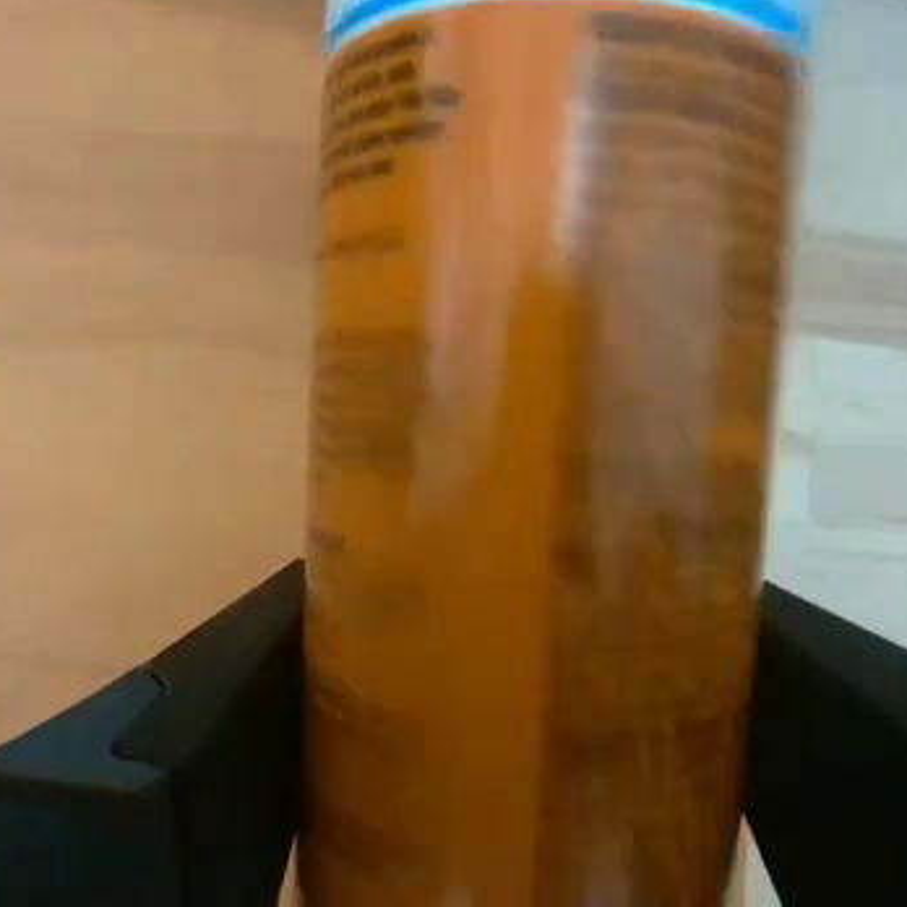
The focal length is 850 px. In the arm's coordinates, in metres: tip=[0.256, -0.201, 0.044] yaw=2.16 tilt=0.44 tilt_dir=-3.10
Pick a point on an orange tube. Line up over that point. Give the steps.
Orange tube: pixel (561, 121)
Going straight down, the gripper lands at: (511, 585)
Offset right in the picture: about -0.012 m (as if seen from straight overhead; perspective puts the point's pixel right of the landing spot)
Offset up in the picture: about 0.041 m
Picture right, in the arm's axes = (cos(yaw), sin(yaw)) = (cos(2.16), sin(2.16)) = (-0.556, 0.831)
Picture up, in the arm's axes = (-sin(yaw), cos(yaw)) = (-0.831, -0.556)
Move = offset right * picture right + offset up * picture up = -0.012 * (-0.556, 0.831) + 0.041 * (-0.831, -0.556) = (-0.027, -0.033) m
Target = tip + move = (0.256, -0.201) + (-0.027, -0.033) = (0.229, -0.234) m
Length of the move = sqrt((-0.027)^2 + (-0.033)^2) = 0.043 m
Lined up before moving (within 0.02 m)? 0.043 >= 0.02, so no
